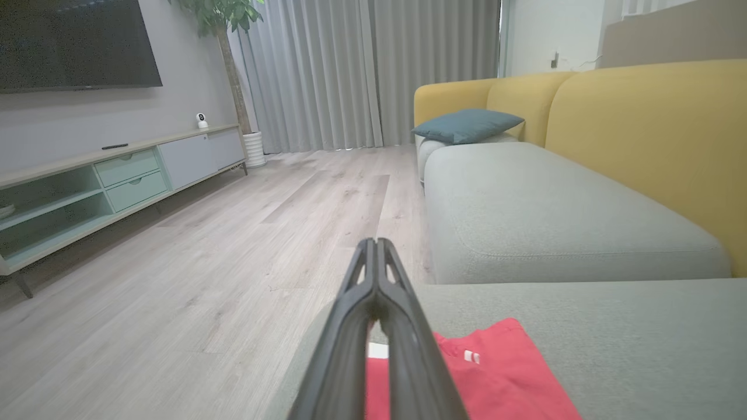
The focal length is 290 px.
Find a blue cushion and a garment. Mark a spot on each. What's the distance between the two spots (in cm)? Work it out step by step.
Blue cushion: at (463, 127), depth ≈ 156.9 cm
Garment: at (509, 388), depth ≈ 26.7 cm
Gap in the image plane ≈ 77.7 cm
Depth gap = 156.9 - 26.7 = 130.2 cm
Total distance = √(gap in the image plane² + depth gap²) = √(77.7² + 130.2²) = 151.6 cm
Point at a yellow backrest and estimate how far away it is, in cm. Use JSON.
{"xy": [646, 123], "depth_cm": 78.9}
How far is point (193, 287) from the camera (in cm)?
115.4
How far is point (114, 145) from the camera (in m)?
1.911
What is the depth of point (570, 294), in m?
0.401
